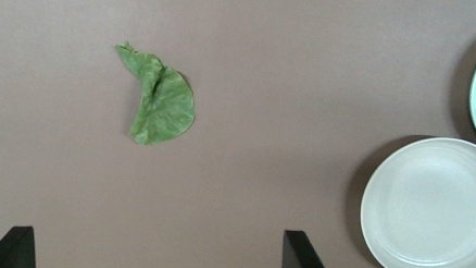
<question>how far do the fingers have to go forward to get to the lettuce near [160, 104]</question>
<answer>about 0.405 metres</answer>
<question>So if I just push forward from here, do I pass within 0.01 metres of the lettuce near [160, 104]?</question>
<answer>no</answer>
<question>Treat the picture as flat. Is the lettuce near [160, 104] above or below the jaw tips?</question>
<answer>above</answer>
